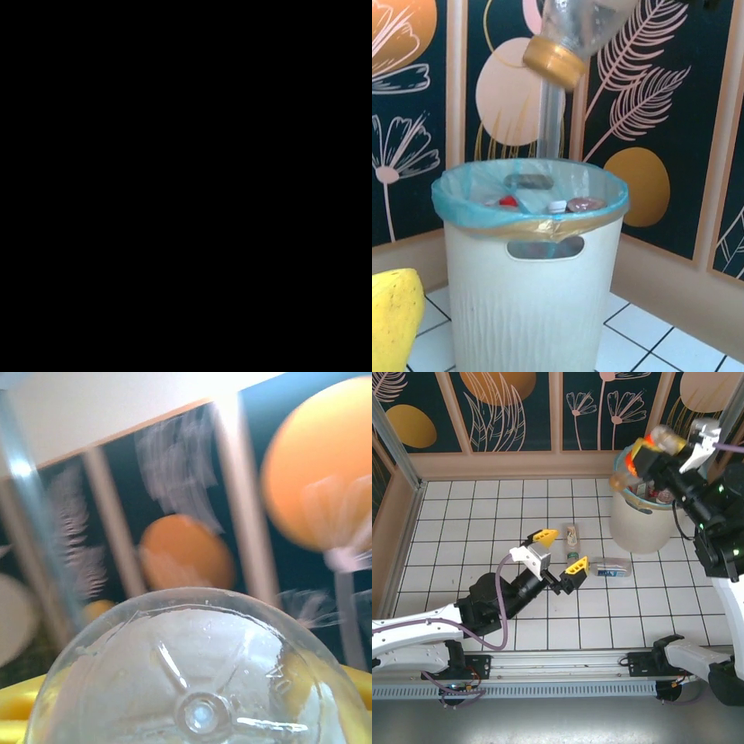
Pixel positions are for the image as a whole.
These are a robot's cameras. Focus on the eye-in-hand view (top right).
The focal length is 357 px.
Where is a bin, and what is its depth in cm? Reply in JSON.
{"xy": [531, 300], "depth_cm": 41.3}
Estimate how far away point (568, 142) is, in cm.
89.7
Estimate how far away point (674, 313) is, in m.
0.749
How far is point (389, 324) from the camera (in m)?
0.080
